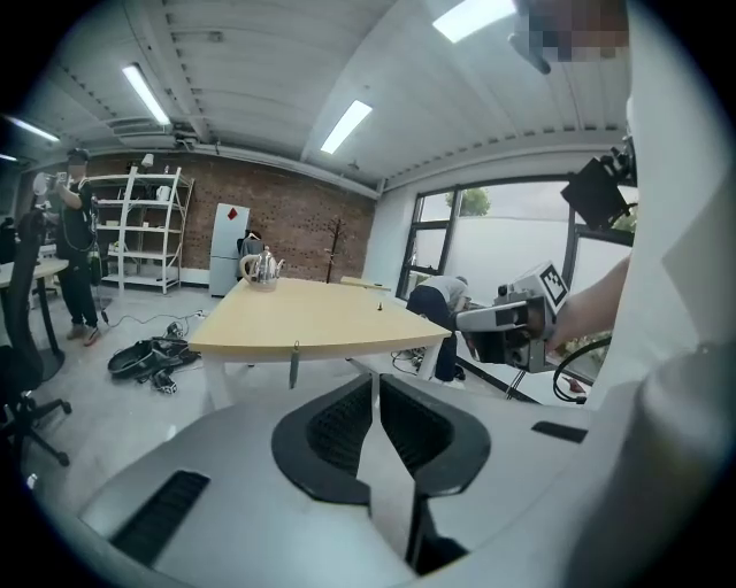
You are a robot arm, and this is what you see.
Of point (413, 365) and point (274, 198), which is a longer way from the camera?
Farther: point (274, 198)
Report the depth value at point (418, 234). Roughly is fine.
About 2.9 m from the camera.
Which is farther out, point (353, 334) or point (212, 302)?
Point (212, 302), by depth.
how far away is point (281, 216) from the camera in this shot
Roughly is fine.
Estimated at 2.6 m.
